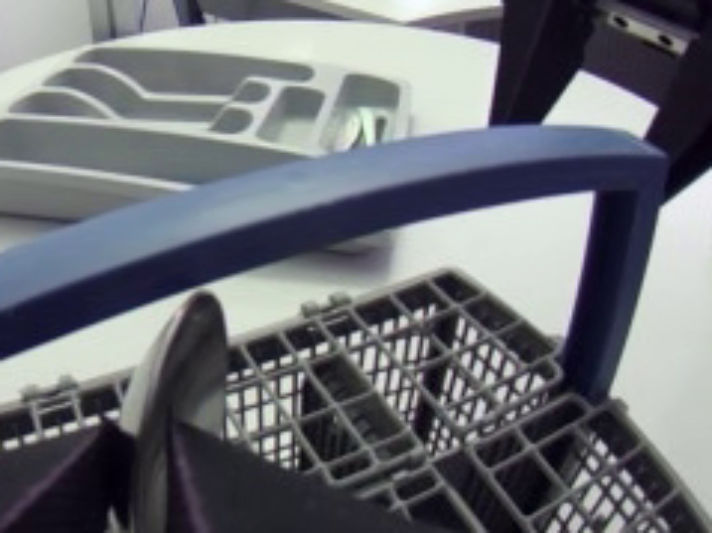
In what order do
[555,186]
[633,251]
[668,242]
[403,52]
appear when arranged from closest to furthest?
[555,186] → [633,251] → [668,242] → [403,52]

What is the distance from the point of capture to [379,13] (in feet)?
3.31

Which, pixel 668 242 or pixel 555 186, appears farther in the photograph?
pixel 668 242

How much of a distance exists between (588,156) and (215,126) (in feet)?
1.53

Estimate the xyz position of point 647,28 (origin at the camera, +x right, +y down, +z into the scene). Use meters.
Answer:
(0.115, -0.086, 0.229)

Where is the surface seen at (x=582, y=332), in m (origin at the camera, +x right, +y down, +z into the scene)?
(0.071, 0.020, 0.202)

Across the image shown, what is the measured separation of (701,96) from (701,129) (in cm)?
1.1

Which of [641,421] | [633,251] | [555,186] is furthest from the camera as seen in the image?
[641,421]

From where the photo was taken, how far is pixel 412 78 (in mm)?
762

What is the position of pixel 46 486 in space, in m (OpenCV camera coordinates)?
(-0.032, 0.024, 0.065)

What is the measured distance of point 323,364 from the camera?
8.71 inches

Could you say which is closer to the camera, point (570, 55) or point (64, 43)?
point (570, 55)

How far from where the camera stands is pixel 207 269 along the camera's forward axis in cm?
10.4

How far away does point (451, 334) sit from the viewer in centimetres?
25.1

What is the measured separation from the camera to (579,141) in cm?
14.4

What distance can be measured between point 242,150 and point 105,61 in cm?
28.2

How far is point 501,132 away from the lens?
0.447 ft

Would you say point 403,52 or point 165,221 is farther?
point 403,52

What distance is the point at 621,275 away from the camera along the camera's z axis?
0.18 m

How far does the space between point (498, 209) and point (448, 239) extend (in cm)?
6.4

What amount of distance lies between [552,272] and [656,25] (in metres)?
0.26

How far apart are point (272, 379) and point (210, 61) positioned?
53.3 centimetres

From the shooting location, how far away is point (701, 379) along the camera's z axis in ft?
1.29
